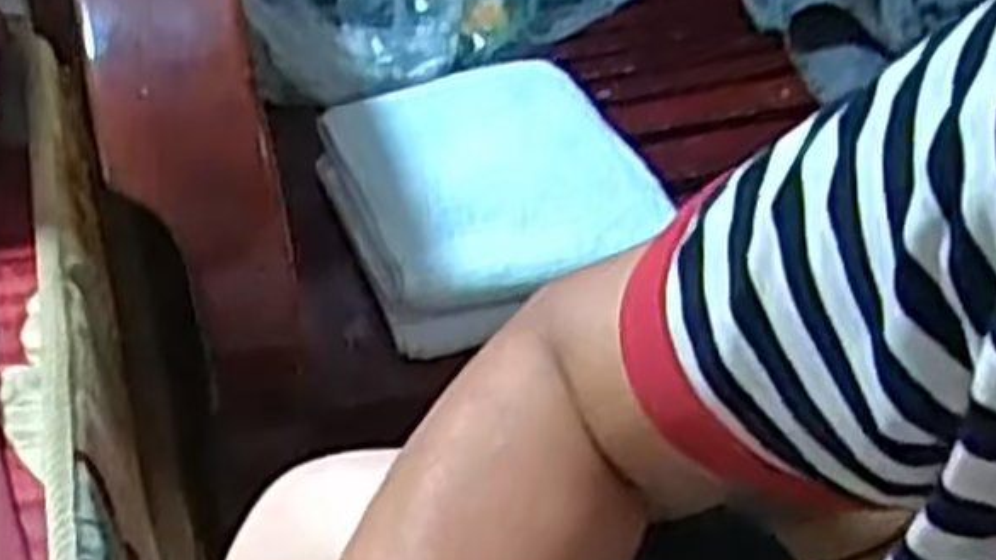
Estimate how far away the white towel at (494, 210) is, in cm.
76.5
